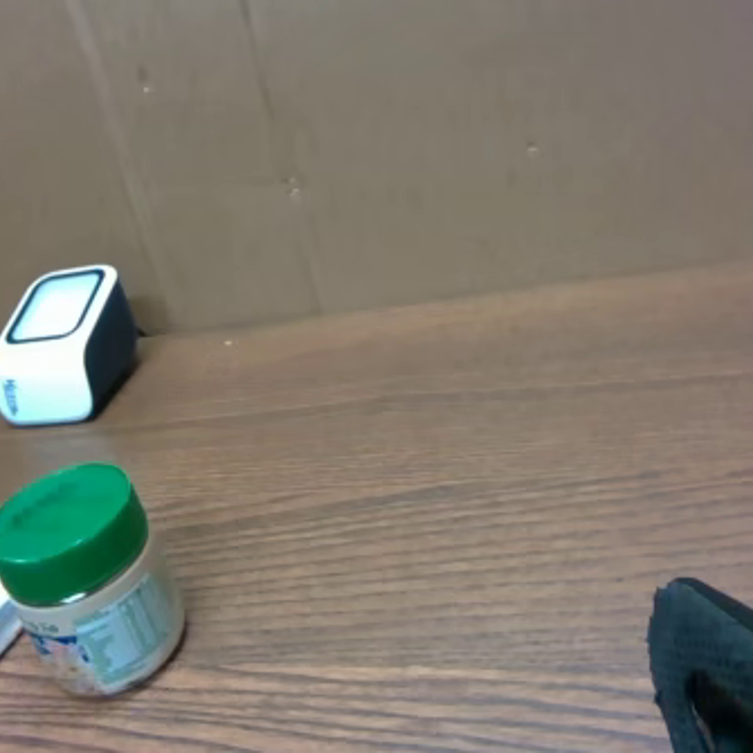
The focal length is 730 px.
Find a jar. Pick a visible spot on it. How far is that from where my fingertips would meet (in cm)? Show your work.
Where the fingertips would meet: at (302, 613), depth ~ 9.5 cm
Jar: at (73, 547), depth ~ 29.1 cm
Ahead = object depth - fingertip depth = 29.1 - 9.5 = 19.6 cm
Right of the fingertips ~ -9.2 cm
Down from the fingertips ~ 4.6 cm
Total distance = sqrt(ahead**2 + right**2 + down**2) = sqrt(19.6**2 + (-9.2)**2 + 4.6**2) = 22.1 cm
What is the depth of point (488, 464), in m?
0.412
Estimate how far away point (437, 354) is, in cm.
54.1
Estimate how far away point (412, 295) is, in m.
0.637
